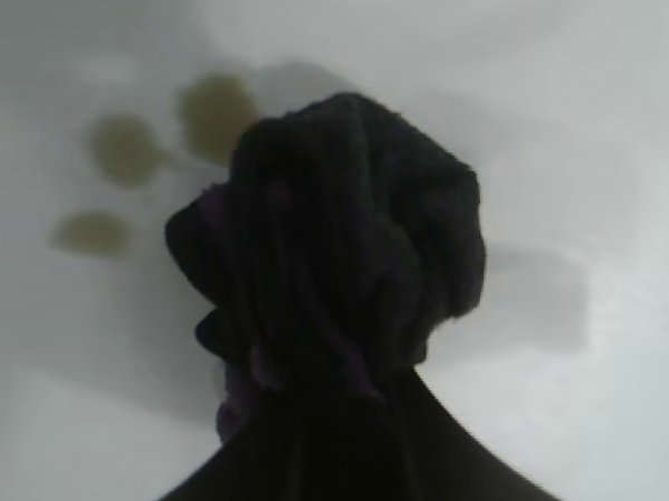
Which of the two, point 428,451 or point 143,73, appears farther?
point 143,73

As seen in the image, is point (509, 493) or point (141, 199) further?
point (141, 199)

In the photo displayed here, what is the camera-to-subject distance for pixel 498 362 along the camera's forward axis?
14.3 cm

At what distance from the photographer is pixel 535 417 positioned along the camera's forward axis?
14.7 cm

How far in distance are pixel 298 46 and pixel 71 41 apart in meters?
0.050

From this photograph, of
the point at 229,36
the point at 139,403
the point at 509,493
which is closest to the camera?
the point at 509,493

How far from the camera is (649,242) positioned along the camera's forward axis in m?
0.138

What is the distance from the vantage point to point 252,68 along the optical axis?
0.126m

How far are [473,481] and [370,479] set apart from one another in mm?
19

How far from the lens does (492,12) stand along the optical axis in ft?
0.405

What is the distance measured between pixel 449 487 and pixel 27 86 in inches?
4.73

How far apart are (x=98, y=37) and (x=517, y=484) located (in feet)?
0.389

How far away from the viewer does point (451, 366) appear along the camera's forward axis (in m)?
0.142

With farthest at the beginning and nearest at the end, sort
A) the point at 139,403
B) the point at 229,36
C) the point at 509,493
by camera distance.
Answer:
the point at 139,403, the point at 229,36, the point at 509,493

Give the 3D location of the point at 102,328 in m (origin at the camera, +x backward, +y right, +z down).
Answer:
(-0.141, -0.057, 0.019)

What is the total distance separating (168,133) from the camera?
0.129 metres

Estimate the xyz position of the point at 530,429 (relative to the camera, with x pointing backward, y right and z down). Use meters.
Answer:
(-0.148, 0.050, 0.046)

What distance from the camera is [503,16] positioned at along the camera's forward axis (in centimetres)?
12.4

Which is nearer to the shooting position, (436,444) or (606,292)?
(436,444)

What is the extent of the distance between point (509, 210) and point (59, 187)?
4.13 inches

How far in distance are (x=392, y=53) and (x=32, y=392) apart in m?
0.120

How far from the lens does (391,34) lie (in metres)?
0.124

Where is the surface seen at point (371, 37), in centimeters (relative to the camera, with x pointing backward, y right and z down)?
(-12.4, 0.8, -4.7)
